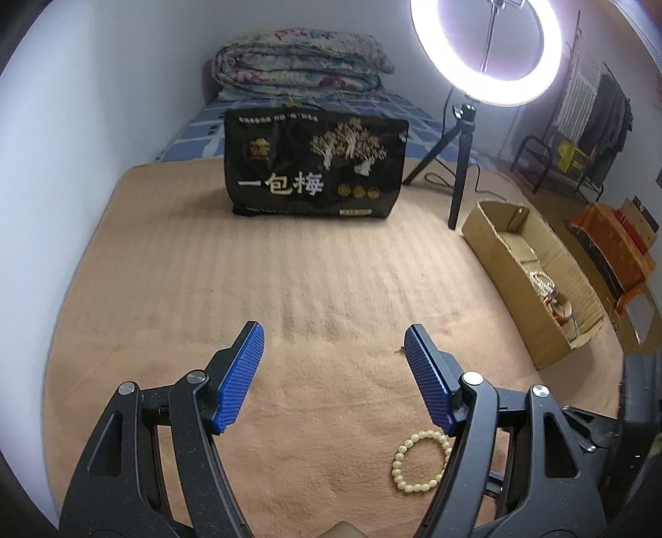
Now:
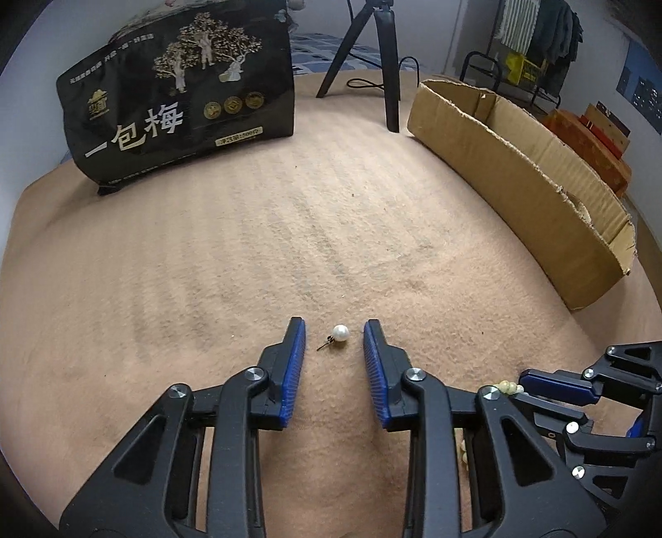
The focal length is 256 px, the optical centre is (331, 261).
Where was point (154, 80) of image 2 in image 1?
[308, 151]
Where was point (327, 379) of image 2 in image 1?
[397, 367]
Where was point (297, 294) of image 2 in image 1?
[388, 322]
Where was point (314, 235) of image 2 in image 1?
[399, 293]
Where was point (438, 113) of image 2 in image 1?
[483, 229]
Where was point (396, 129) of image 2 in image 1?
[453, 228]
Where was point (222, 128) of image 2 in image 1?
[345, 202]
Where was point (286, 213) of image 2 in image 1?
[384, 277]
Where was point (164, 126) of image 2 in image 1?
[307, 188]
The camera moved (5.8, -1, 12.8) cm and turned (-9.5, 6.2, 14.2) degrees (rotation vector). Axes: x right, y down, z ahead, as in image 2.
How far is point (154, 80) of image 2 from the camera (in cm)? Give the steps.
In image 1: (308, 151)
Lens distortion: too large to triangulate
Depth by eye ≈ 13.8 cm
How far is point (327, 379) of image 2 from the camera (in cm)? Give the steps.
In image 1: (397, 367)
Lens distortion: too large to triangulate
Depth by eye ≈ 11.4 cm
